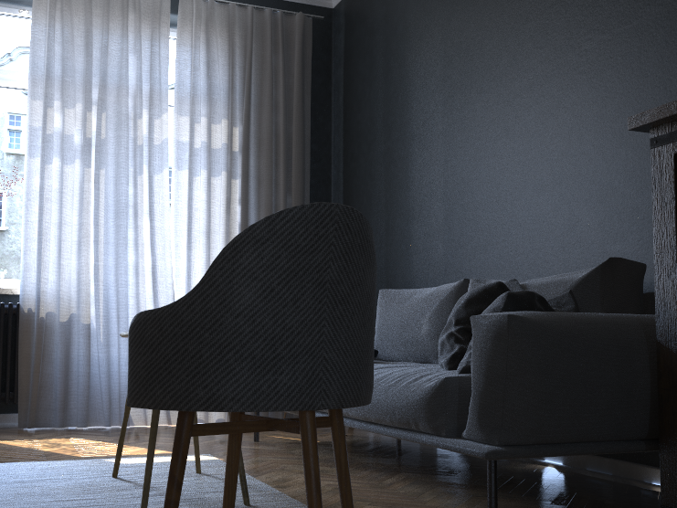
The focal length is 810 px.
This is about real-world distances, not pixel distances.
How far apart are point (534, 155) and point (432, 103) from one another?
3.39 feet

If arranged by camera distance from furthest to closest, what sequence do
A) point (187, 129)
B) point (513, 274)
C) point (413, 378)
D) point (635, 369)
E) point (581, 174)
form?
point (187, 129) → point (513, 274) → point (581, 174) → point (413, 378) → point (635, 369)

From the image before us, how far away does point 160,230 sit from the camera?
5060 millimetres

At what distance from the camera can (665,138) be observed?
2.33 meters

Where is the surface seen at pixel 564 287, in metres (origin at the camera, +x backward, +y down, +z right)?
(-2.80, 0.12, 0.78)

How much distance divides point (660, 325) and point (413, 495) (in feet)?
3.18

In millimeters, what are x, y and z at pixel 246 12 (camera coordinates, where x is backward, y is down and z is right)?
(-5497, -1627, -623)

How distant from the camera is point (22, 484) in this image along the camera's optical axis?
281cm

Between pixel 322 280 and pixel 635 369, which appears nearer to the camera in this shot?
pixel 322 280

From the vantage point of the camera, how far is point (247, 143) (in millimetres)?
5358

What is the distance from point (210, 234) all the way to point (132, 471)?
2.30m

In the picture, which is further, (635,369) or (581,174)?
(581,174)

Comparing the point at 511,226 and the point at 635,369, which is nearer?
the point at 635,369

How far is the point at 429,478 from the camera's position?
3045 millimetres

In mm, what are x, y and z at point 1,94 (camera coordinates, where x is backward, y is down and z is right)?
(-5206, -1027, -2173)

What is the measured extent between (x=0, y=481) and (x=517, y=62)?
9.18ft

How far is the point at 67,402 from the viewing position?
4780mm

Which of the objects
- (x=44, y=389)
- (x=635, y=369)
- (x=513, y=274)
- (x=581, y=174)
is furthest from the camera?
(x=44, y=389)

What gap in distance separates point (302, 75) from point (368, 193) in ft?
3.31

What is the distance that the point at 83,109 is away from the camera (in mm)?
5002

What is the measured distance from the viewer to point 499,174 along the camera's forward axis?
3.86m

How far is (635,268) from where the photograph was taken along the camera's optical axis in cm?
274

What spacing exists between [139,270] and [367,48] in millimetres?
2058
